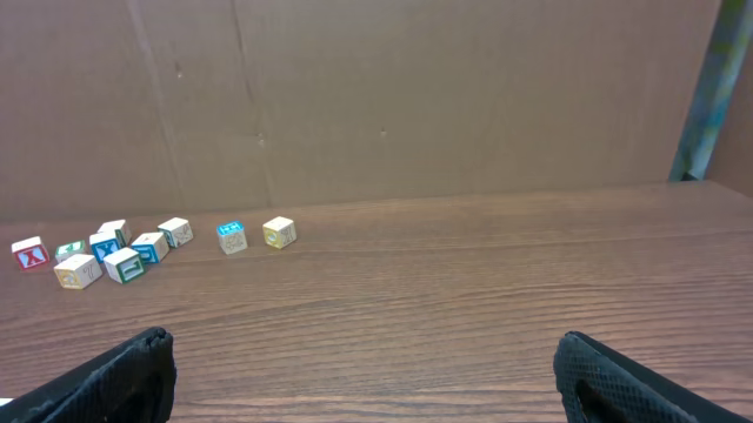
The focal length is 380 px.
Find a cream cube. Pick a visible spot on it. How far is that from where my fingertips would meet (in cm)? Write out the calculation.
Where the fingertips would meet: at (372, 350), depth ≈ 9.5 cm
Cream cube: at (79, 270), depth ≈ 45.0 cm
Forward = object depth - fingertip depth = 45.0 - 9.5 = 35.5 cm
Right of the fingertips ≈ -35.0 cm
Down from the fingertips ≈ 3.8 cm
Distance = √(forward² + right² + down²) = √(35.5² + (-35.0)² + 3.8²) = 50.0 cm
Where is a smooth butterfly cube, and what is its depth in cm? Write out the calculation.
Position in the image: (124, 263)
Edges: (117, 251), (132, 280)
Apparent span = √((132 - 117)² + (280 - 251)²) = 33 px
Real span ≈ 3.9 cm
Depth = focal length · real span / apparent span = 380 · 3.9 / 33 = 44.9 cm
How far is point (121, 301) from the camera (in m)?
0.43
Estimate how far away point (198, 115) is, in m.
0.58
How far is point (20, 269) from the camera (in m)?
0.51
